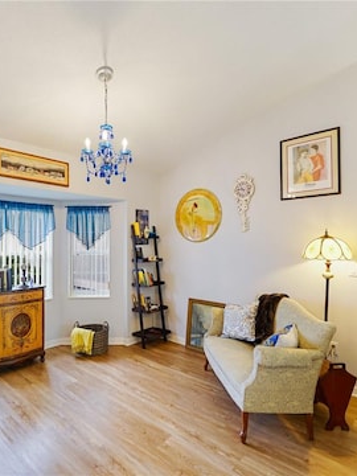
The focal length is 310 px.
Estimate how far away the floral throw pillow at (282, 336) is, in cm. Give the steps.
Opposite edges: (262, 343), (298, 342)
Physical size ≈ 30.4 cm
Size in pixels = √((298 − 262)² + (343 − 342)²) = 36 px
Depth = focal length × physical size ÷ size in pixels = 310 × 30.4 ÷ 36 = 261.8 cm
